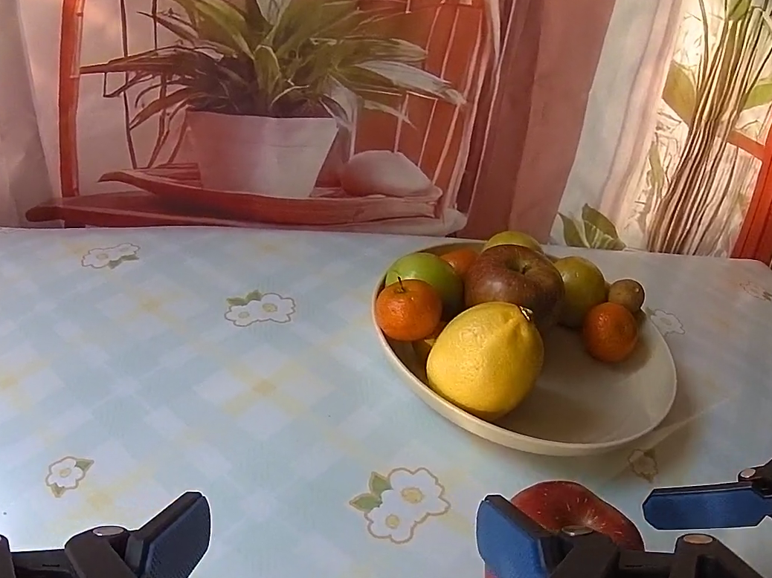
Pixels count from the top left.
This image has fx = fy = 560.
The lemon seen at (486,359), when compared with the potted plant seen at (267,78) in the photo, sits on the right.
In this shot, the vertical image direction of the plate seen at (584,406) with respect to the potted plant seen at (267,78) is down.
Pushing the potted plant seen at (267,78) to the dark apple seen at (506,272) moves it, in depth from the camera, closer
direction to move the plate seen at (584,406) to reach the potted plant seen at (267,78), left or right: left
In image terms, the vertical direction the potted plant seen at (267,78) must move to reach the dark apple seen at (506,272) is down.
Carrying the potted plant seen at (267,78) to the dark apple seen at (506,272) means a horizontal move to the right in the frame.
